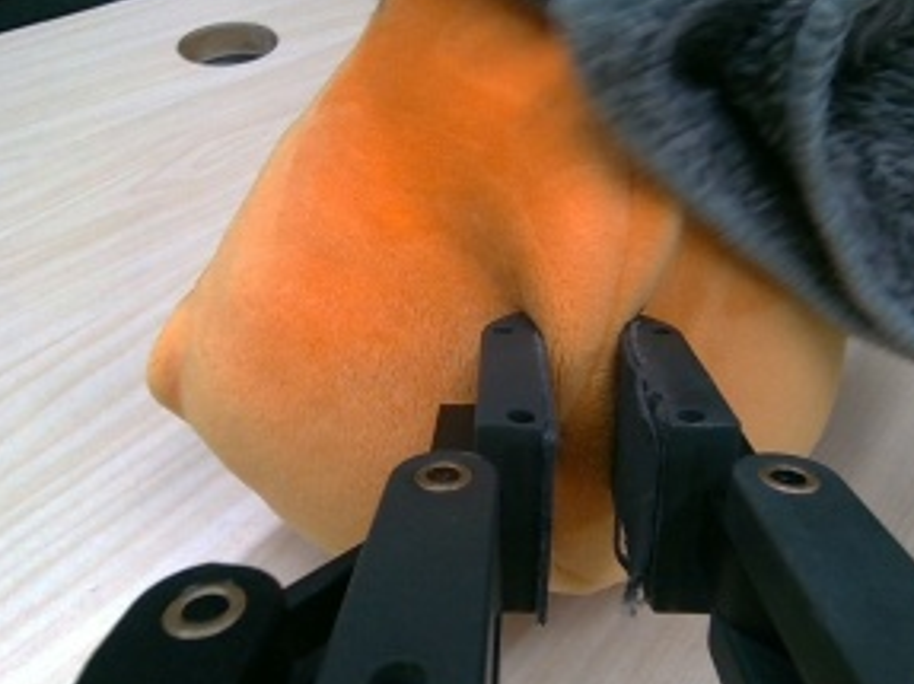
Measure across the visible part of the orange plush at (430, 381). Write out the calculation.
Actual size: about 8.8 cm
Endpoints: (293, 523), (639, 167)
Size in pixels = sqrt((639 - 293)^2 + (523 - 167)^2) = 496 px
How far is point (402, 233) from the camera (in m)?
0.102
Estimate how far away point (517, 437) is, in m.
0.076
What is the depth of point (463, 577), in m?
0.057
